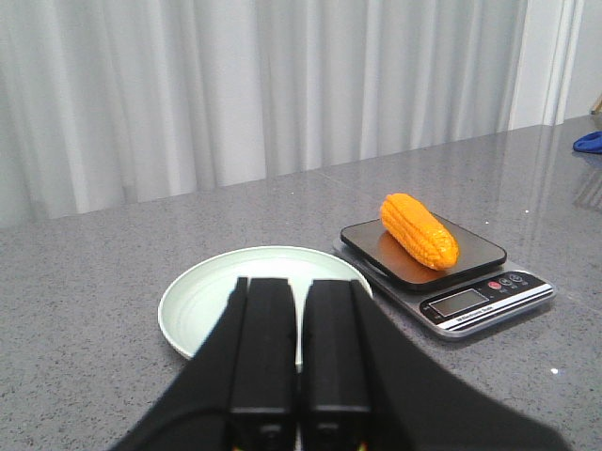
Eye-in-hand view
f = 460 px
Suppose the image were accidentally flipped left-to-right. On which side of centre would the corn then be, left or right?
Left

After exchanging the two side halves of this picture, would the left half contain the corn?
Yes

